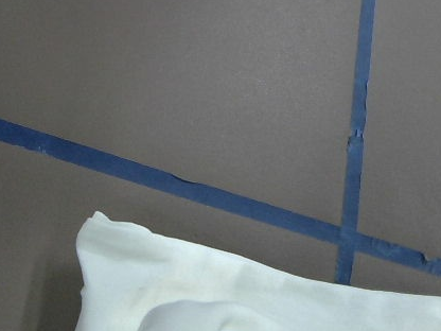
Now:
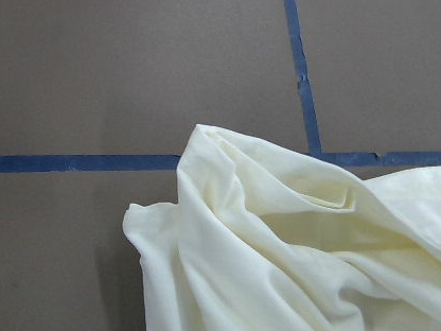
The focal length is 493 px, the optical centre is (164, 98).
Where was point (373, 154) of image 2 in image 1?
[420, 255]
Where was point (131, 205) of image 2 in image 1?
[97, 213]
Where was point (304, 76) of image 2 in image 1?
[359, 132]
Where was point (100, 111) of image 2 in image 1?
[99, 94]
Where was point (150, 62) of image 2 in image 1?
[177, 56]
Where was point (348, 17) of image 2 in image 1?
[430, 81]
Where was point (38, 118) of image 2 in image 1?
[23, 78]
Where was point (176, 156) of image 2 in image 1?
[173, 176]
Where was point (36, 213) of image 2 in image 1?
out of view
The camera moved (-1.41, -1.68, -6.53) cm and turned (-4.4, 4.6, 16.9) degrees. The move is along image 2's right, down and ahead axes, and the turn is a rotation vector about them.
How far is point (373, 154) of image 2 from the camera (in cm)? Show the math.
In image 1: (420, 255)
Lens distortion: small
Corrected for the turn = (420, 255) rotated by (4.4, -4.6, -16.9) degrees = (396, 139)
Disparity in x = 396 - 373 = 23 px
Pixels from centre = 396 - 164 = 232 px
Depth = (focal length × move right - pixels from centre × move ahead) / disparity = (493 × (-1.41) - 232 × (-6.53)) / 23 = (-695.13 - (-1514.96)) / 23 = 819.83 / 23 = 35.6 cm
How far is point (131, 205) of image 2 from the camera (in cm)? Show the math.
In image 1: (97, 213)
Lens distortion: small
Corrected for the turn = (97, 213) rotated by (4.4, -4.6, -16.9) degrees = (89, 195)
Disparity in x = 89 - 131 = -42 px
Pixels from centre = 89 - 164 = -75 px
Depth = (focal length × move right - pixels from centre × move ahead) / disparity = (493 × (-1.41) - (-75) × (-6.53)) / (-42) = (-695.13 - 489.75) / (-42) = -1184.88 / (-42) = 28.2 cm
